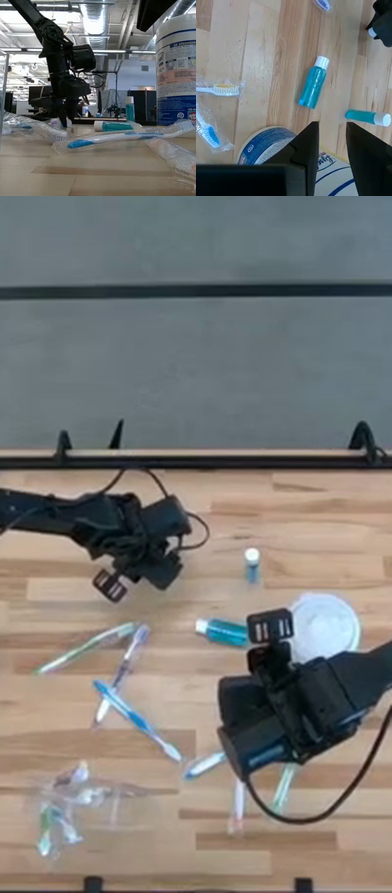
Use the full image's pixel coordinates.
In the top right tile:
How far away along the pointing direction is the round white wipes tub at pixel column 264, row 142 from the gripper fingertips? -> 95 mm.
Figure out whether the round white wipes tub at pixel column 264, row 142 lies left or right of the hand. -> Left.
